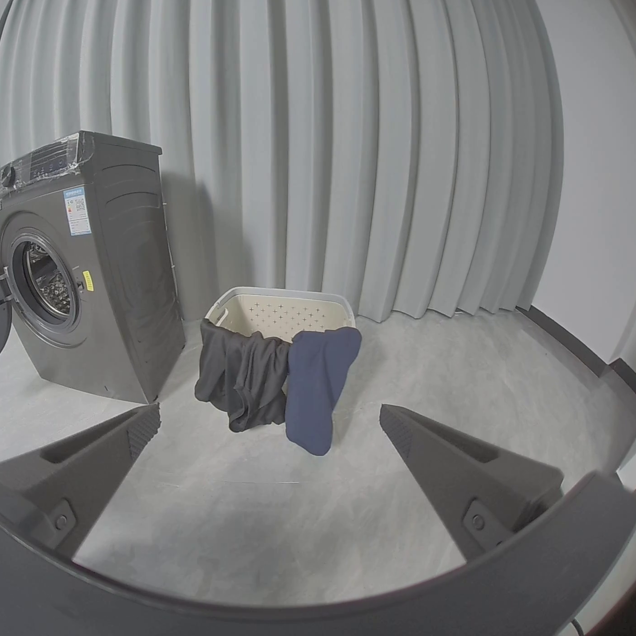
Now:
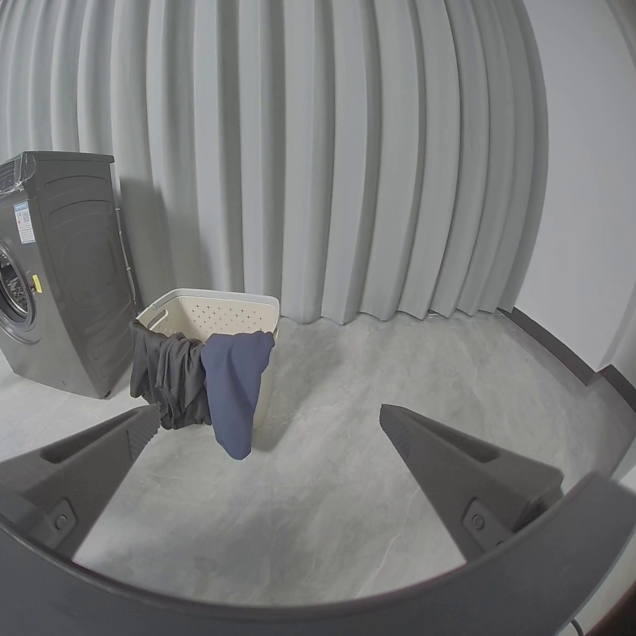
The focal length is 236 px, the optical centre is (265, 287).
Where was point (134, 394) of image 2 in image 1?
[203, 397]
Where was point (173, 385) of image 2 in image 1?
[254, 386]
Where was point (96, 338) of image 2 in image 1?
[147, 339]
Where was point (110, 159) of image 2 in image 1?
[158, 150]
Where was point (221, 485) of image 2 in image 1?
[298, 484]
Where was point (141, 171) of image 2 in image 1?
[184, 167]
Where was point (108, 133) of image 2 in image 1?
[146, 127]
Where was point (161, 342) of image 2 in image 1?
[242, 342]
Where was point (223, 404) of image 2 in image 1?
[311, 402]
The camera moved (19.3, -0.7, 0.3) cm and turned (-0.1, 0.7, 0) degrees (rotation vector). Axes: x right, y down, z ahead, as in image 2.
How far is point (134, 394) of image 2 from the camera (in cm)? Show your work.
Match in image 1: (203, 397)
Lens distortion: too large to triangulate
Depth: about 56.7 cm
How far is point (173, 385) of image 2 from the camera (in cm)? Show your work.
Match in image 1: (254, 386)
Lens distortion: too large to triangulate
Depth: about 52.7 cm
